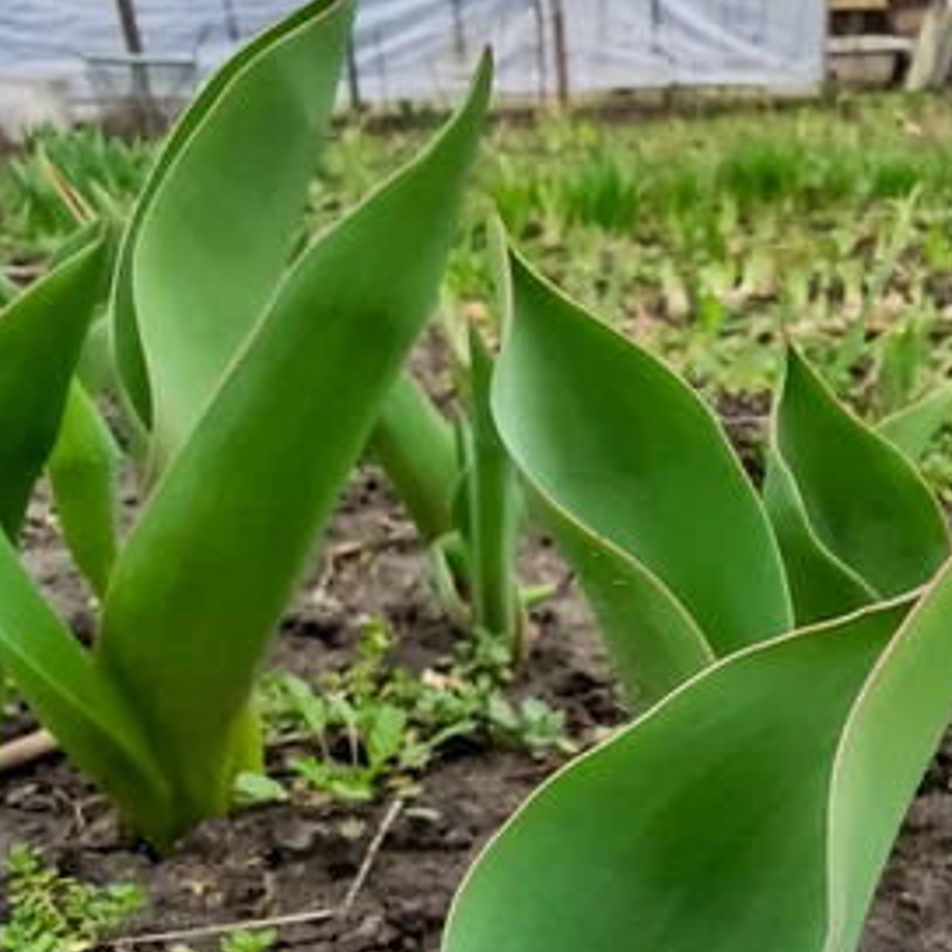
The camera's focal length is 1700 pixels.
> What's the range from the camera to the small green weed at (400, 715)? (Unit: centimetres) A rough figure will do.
41
